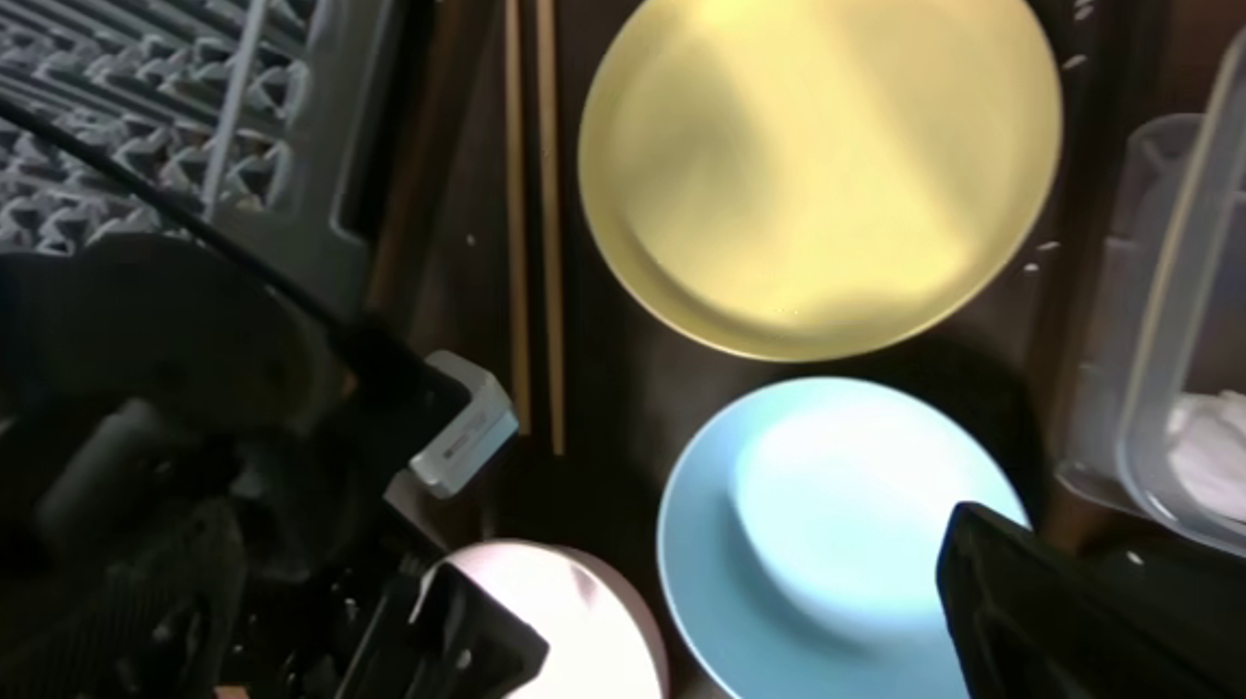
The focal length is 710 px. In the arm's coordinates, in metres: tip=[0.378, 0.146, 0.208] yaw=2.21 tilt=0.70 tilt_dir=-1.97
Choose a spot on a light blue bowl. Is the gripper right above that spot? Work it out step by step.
Light blue bowl: at (828, 469)
Spot straight below the gripper: (786, 467)
Offset right in the picture ≈ 0.015 m
Offset up in the picture ≈ 0.000 m
Picture right, in the arm's axes = (cos(yaw), sin(yaw)) = (cos(2.21), sin(2.21)) = (-0.597, 0.803)
Picture up, in the arm's axes = (-sin(yaw), cos(yaw)) = (-0.803, -0.597)
Move = offset right × picture right + offset up × picture up = 0.015 × (-0.597, 0.803) + 0.000 × (-0.803, -0.597) = (-0.009, 0.012) m
New position = tip + move = (0.378, 0.146) + (-0.009, 0.012) = (0.369, 0.158) m
Length of the move = √((-0.009)² + 0.012²) = 0.015 m
Lined up (within 0.02 m)? 0.015 < 0.02, so yes
